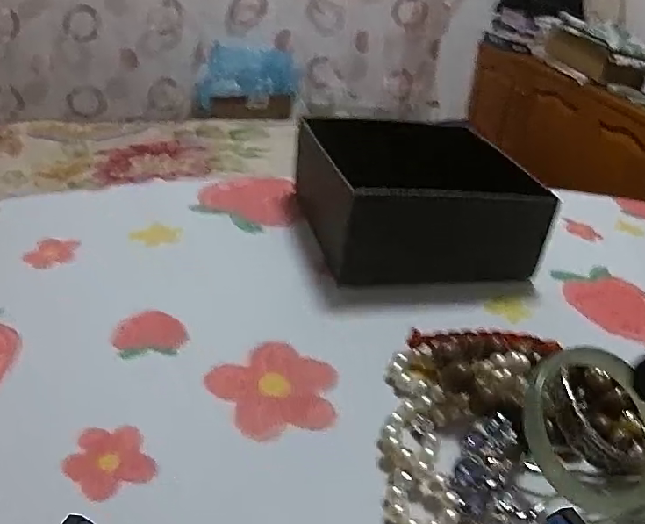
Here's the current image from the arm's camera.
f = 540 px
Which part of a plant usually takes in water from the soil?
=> The roots usually take in water from the soil.
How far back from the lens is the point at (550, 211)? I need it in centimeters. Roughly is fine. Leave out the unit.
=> 29
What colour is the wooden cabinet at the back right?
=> The wooden cabinet is brown.
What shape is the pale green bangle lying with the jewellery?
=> It is round, like a ring.
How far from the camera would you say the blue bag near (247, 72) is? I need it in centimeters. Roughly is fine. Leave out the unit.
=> 200
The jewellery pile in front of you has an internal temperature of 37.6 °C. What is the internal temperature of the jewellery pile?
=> The jewellery pile has an internal temperature of 37.6 °C.
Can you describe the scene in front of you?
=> An open black box sits on a white surface printed with flowers and strawberries, with a pile of beads and bangles at the lower right. Behind it are a floral-patterned surface, a wall or curtain with ring designs, and a wooden cabinet with things piled on top.
